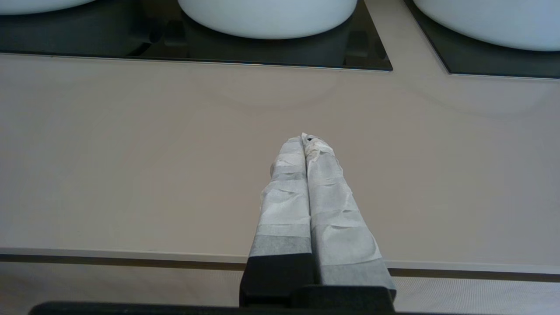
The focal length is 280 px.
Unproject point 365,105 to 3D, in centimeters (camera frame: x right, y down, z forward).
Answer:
(9.2, -5.7, 30.5)

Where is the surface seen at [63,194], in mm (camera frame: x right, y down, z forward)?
(-178, 30, 226)

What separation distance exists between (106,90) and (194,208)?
0.188 metres

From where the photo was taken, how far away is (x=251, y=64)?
13.70 inches

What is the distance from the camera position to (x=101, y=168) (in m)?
0.243

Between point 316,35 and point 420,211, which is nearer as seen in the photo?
point 420,211

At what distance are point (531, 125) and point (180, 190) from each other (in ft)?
1.178

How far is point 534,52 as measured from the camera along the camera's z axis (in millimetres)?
381

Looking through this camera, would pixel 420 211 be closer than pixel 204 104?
Yes

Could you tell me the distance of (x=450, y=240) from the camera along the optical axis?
211 millimetres

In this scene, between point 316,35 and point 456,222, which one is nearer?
point 456,222

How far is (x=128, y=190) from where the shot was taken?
229mm

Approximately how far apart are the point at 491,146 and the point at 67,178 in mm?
391

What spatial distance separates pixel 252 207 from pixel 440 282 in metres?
0.148

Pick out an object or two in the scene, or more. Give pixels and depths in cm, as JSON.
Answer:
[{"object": "bare tabletop", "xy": [175, 153], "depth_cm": 25.0}]

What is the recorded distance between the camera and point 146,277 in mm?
197

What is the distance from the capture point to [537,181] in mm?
248

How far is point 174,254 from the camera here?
0.648ft
